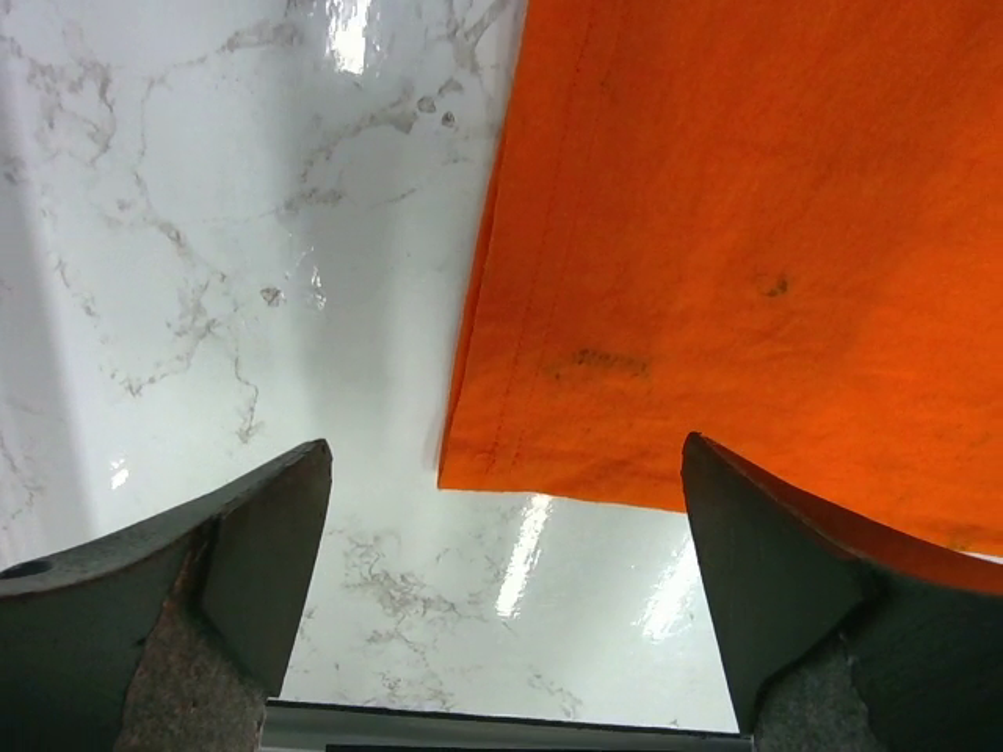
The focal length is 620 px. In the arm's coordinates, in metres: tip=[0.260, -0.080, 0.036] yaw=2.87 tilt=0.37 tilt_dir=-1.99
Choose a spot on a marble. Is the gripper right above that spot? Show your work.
Marble: pixel (242, 187)
Spot straight below the gripper: (498, 396)
Error right in the picture: about -0.058 m
Error up in the picture: about 0.060 m
Picture right, in the arm's axes = (cos(yaw), sin(yaw)) = (cos(2.87), sin(2.87)) = (-0.963, 0.268)
Picture up, in the arm's axes = (-sin(yaw), cos(yaw)) = (-0.268, -0.963)
Move = error right * picture right + error up * picture up = -0.058 * (-0.963, 0.268) + 0.060 * (-0.268, -0.963) = (0.040, -0.073) m
Target = tip + move = (0.260, -0.080) + (0.040, -0.073) = (0.300, -0.153) m
Length of the move = sqrt(0.040^2 + (-0.073)^2) = 0.083 m
Lined up (within 0.02 m)? 0.083 >= 0.02, so no
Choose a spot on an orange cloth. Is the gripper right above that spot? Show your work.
Orange cloth: pixel (740, 243)
Spot straight below the gripper: (498, 396)
Error right in the picture: about 0.060 m
Error up in the picture: about 0.044 m
Picture right, in the arm's axes = (cos(yaw), sin(yaw)) = (cos(2.87), sin(2.87)) = (-0.963, 0.268)
Picture up, in the arm's axes = (-sin(yaw), cos(yaw)) = (-0.268, -0.963)
Move = error right * picture right + error up * picture up = 0.060 * (-0.963, 0.268) + 0.044 * (-0.268, -0.963) = (-0.070, -0.026) m
Target = tip + move = (0.260, -0.080) + (-0.070, -0.026) = (0.190, -0.106) m
Length of the move = sqrt((-0.070)^2 + (-0.026)^2) = 0.075 m
Lined up (within 0.02 m)? 0.075 >= 0.02, so no
